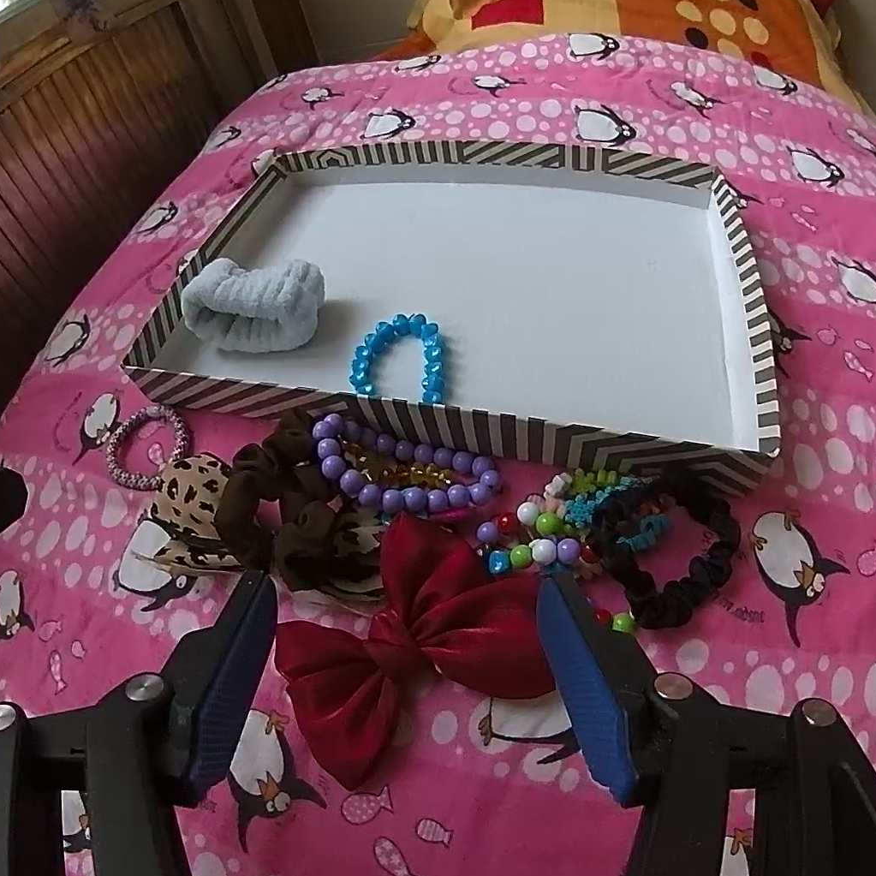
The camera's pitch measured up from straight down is 33°.
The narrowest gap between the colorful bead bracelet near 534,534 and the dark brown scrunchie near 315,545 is 0.04 meters.
